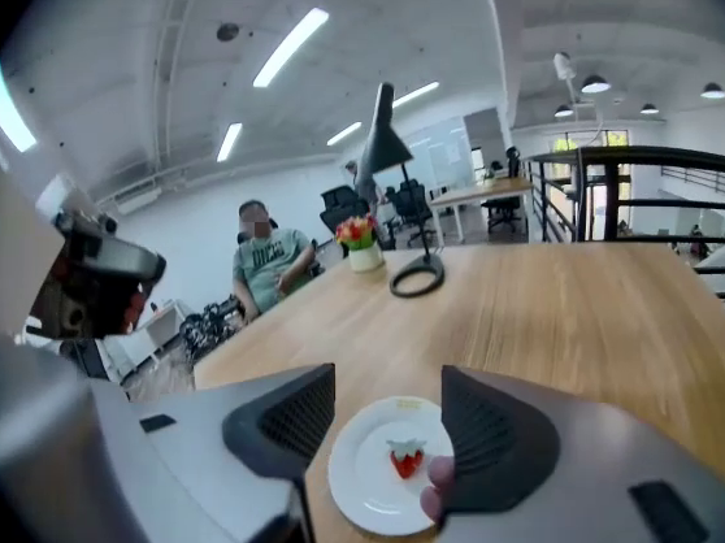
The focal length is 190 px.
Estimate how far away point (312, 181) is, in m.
5.548
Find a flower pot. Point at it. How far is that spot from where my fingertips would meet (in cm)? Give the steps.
Where the fingertips would meet: at (377, 365), depth ~ 10.7 cm
Flower pot: at (364, 260), depth ~ 68.3 cm
Ahead = object depth - fingertip depth = 68.3 - 10.7 = 57.6 cm
Right of the fingertips ~ -8.2 cm
Down from the fingertips ~ -9.9 cm
Total distance = sqrt(ahead**2 + right**2 + down**2) = sqrt(57.6**2 + (-8.2)**2 + (-9.9)**2) = 59.0 cm
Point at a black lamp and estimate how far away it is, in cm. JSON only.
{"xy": [386, 152], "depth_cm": 35.5}
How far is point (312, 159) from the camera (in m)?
5.219
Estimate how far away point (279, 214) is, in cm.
485.0
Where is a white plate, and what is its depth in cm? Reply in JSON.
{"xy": [395, 417], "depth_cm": 20.1}
